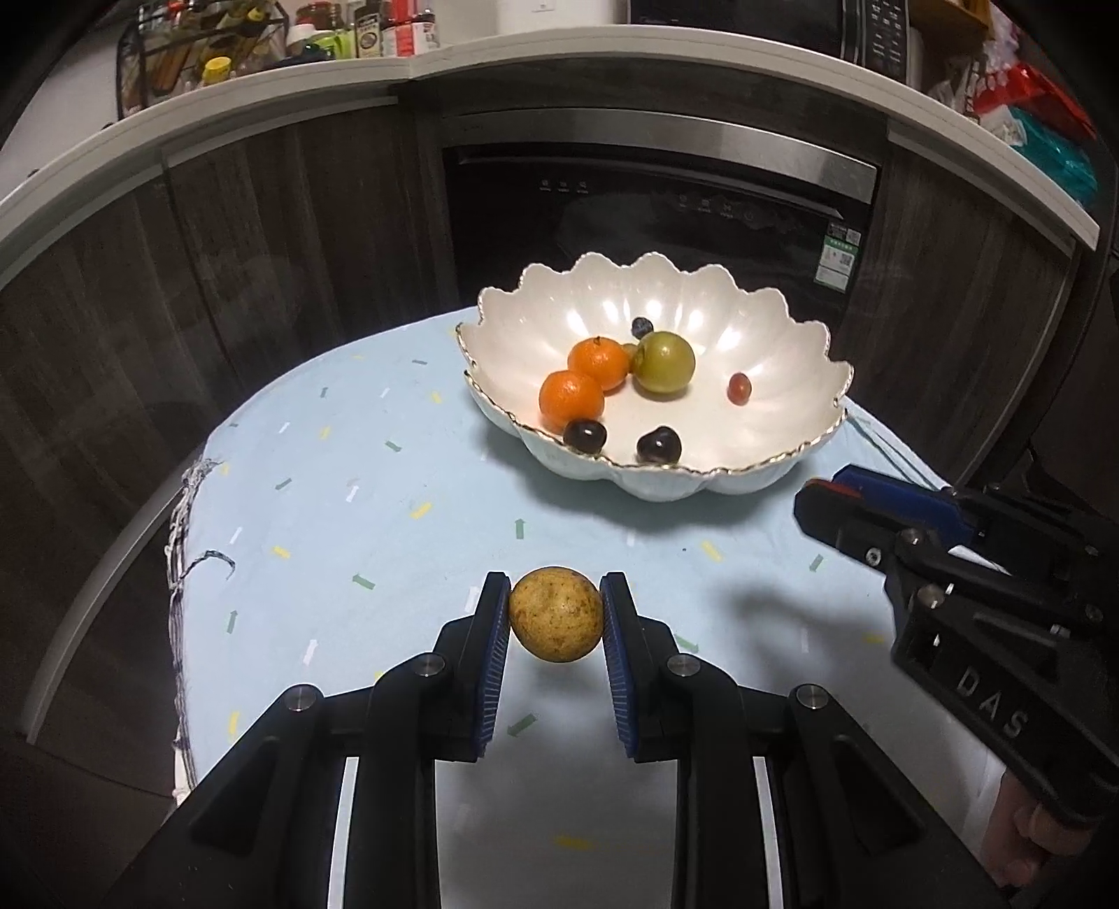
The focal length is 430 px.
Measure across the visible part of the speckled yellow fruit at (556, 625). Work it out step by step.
True span ≈ 2.6 cm
Endpoints: (556, 566), (556, 663)
Apparent span = 663 − 566 = 97 px
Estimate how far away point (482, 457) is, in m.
0.290
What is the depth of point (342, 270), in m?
0.487
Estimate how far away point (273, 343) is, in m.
0.433
